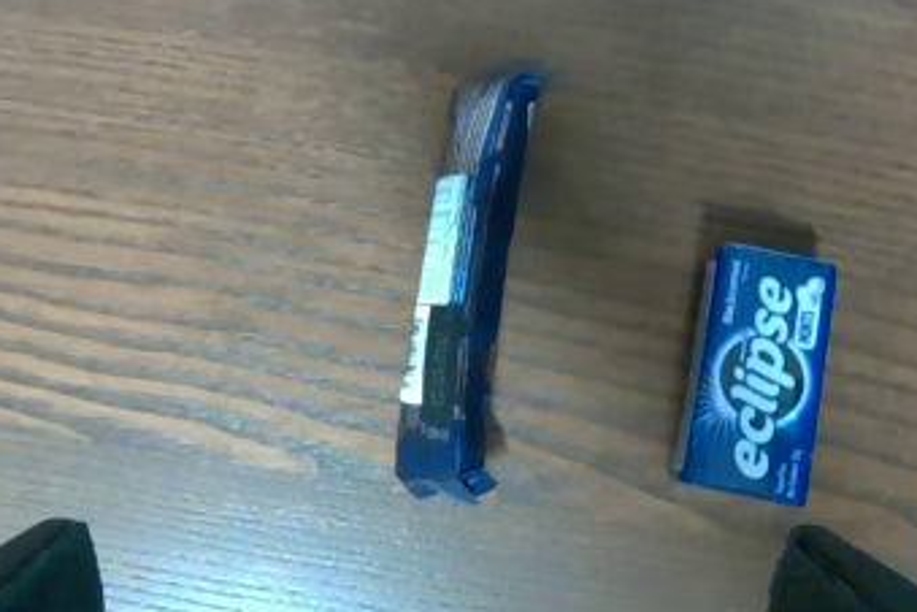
(1) When passing the blue Eclipse gum pack at (x=761, y=347) over to the dark blue foil snack pack at (x=450, y=375), does the object travel leftward in the photo? Format: JSON
Solution: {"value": "yes"}
(2) Which way, leftward or rightward in the camera's view, must the dark blue foil snack pack at (x=450, y=375) be slid to knock into the blue Eclipse gum pack at (x=761, y=347)? Format: JSON
Solution: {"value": "rightward"}
